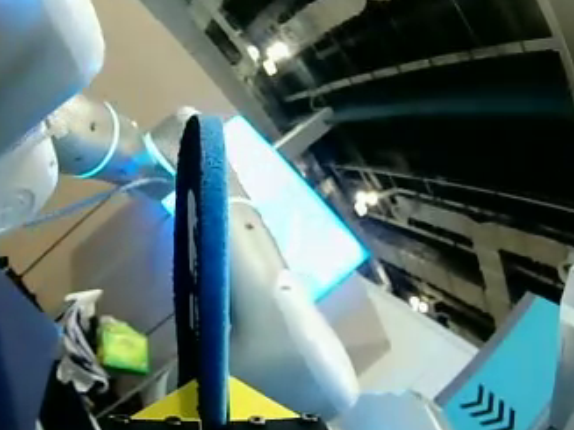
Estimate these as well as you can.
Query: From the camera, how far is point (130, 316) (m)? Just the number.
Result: 2.04
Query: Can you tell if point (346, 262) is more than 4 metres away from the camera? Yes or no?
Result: no
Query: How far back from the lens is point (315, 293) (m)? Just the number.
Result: 1.74
